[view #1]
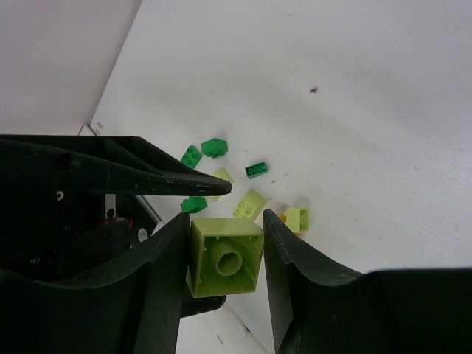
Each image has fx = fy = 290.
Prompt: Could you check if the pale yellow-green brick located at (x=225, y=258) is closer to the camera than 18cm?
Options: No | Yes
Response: Yes

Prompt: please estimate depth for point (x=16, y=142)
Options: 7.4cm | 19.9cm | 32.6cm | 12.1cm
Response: 12.1cm

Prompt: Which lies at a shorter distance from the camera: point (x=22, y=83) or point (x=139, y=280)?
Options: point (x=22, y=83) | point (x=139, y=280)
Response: point (x=139, y=280)

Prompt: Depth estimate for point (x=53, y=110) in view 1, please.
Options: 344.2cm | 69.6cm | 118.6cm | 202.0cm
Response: 69.6cm

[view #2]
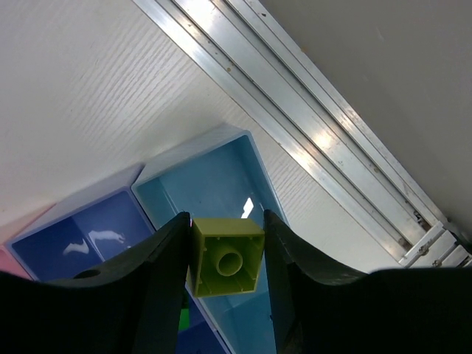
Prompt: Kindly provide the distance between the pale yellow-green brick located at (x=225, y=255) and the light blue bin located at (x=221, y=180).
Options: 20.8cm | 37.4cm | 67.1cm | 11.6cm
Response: 11.6cm

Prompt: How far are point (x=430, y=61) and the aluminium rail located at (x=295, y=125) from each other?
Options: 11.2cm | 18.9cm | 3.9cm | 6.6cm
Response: 11.2cm

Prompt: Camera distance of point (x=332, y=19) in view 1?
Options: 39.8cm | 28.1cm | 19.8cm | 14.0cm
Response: 39.8cm

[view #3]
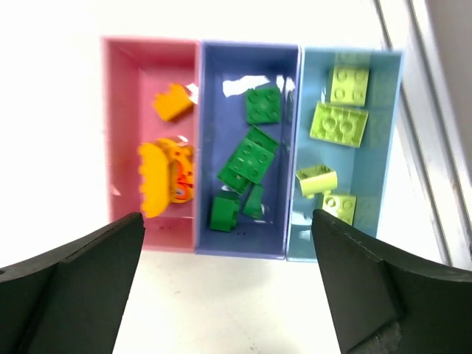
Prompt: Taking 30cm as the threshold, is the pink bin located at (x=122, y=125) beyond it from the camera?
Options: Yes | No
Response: No

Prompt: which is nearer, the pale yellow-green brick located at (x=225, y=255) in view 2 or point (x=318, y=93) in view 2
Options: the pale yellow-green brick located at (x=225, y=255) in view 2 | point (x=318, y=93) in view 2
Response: the pale yellow-green brick located at (x=225, y=255) in view 2

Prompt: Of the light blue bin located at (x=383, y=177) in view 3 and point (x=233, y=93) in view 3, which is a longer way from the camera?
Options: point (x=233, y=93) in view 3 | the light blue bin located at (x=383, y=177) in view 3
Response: point (x=233, y=93) in view 3

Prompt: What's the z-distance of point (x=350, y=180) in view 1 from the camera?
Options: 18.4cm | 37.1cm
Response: 37.1cm

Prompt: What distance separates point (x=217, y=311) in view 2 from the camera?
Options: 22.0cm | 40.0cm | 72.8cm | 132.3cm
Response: 22.0cm

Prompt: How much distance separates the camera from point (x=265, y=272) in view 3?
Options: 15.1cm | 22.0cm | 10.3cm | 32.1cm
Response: 32.1cm

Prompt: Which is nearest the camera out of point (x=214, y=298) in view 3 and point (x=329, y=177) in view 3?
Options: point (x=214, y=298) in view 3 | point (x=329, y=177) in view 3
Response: point (x=329, y=177) in view 3

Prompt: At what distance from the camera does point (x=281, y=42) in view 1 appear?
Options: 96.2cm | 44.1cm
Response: 44.1cm

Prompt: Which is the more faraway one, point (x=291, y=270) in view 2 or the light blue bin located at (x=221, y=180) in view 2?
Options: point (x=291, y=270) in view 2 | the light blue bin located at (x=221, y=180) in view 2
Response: the light blue bin located at (x=221, y=180) in view 2

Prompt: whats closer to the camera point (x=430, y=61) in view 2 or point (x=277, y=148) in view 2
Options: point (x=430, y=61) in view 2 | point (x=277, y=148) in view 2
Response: point (x=430, y=61) in view 2

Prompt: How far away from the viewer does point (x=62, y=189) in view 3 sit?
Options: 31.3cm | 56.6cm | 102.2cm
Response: 31.3cm

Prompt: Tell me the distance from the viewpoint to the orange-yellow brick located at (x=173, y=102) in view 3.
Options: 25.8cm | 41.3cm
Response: 25.8cm

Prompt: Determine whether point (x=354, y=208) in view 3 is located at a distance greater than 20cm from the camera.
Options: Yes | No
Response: Yes

